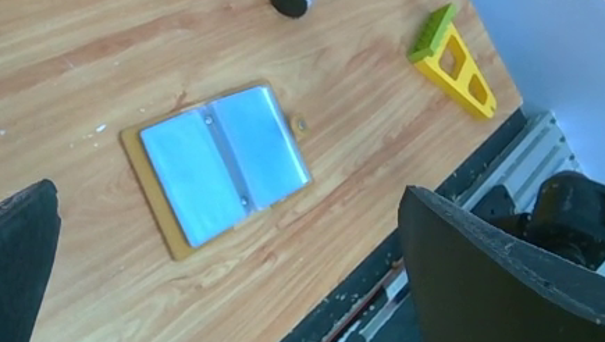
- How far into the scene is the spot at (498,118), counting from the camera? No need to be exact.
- 791 mm
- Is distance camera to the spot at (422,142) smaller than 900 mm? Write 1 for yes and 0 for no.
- 1
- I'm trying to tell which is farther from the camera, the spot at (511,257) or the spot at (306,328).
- the spot at (306,328)
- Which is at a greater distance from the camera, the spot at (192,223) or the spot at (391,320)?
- the spot at (391,320)
